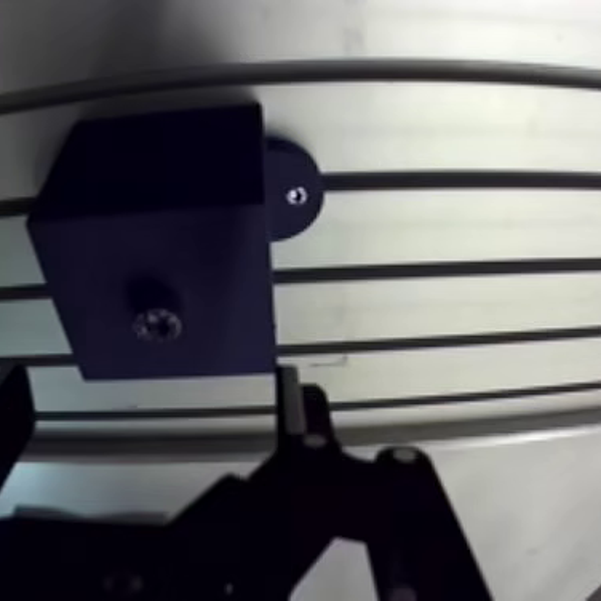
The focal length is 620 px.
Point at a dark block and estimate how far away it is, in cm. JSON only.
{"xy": [147, 224], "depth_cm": 17.9}
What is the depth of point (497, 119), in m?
0.227
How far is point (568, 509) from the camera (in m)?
0.437
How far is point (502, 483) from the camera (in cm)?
40.4
